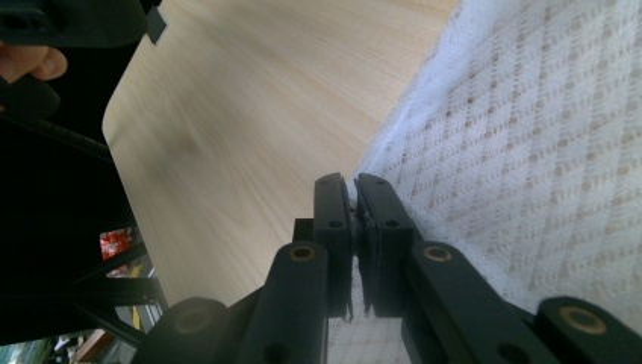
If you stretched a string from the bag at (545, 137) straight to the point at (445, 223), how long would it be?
The distance is about 1.5 inches.
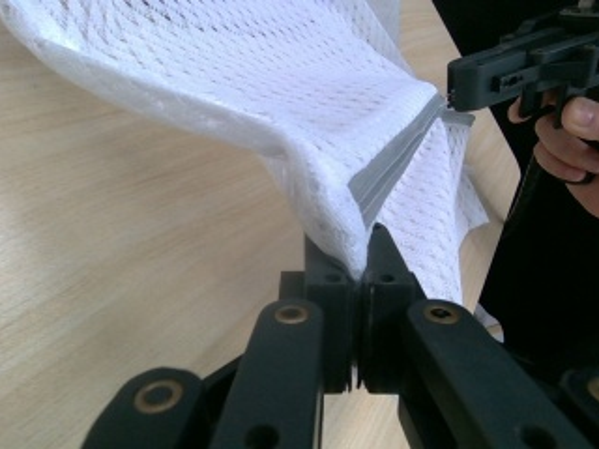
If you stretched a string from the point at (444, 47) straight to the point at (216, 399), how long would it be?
The distance is about 19.7 inches.
